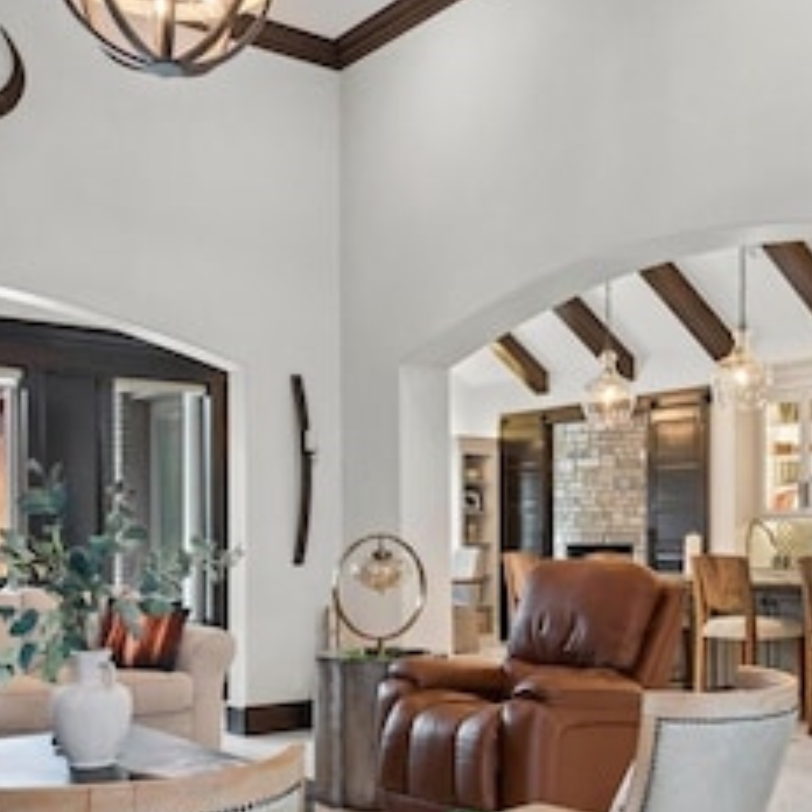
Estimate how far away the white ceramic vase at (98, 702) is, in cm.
327.0
